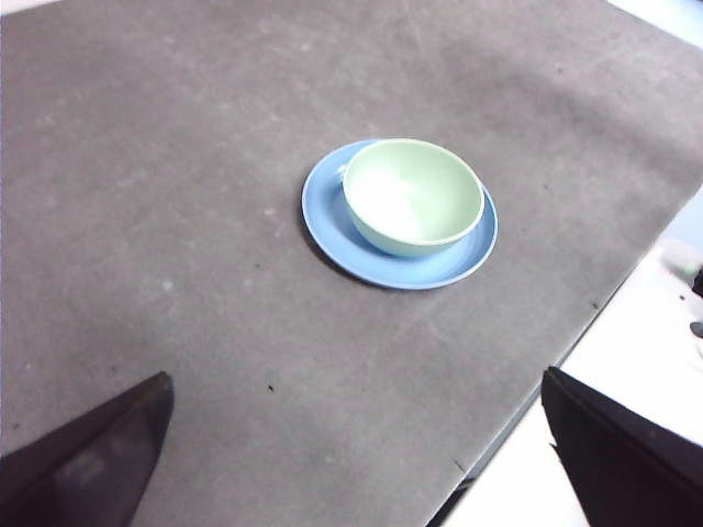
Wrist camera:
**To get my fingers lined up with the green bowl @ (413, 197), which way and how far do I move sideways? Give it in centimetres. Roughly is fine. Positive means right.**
6

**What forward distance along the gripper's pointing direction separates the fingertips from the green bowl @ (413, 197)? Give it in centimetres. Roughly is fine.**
42

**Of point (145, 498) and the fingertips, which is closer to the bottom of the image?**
point (145, 498)

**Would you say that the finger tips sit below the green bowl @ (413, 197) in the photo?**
yes

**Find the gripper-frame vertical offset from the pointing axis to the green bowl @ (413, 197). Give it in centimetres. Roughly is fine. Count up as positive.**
-5

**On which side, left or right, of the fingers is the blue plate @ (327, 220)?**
left

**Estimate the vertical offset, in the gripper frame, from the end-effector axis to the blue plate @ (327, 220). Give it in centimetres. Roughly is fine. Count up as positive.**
-6

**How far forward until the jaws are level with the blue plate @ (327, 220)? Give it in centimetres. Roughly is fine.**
38

